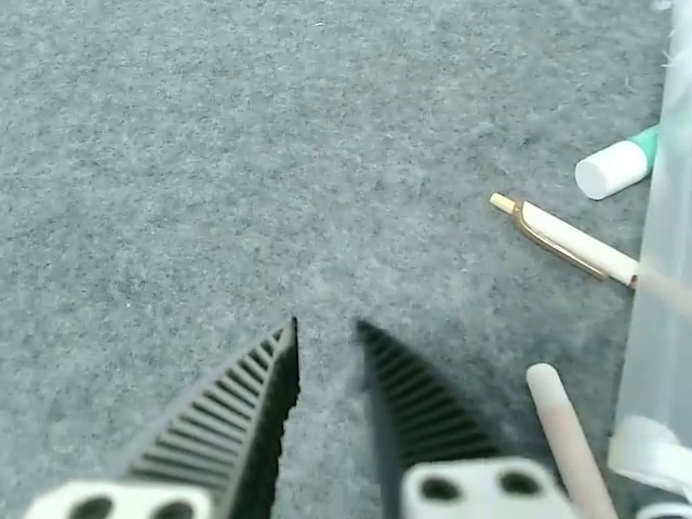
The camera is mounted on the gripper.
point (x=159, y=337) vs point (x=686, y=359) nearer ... point (x=686, y=359)
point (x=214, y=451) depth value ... 8.4 cm
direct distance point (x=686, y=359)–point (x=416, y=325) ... 10.3 cm
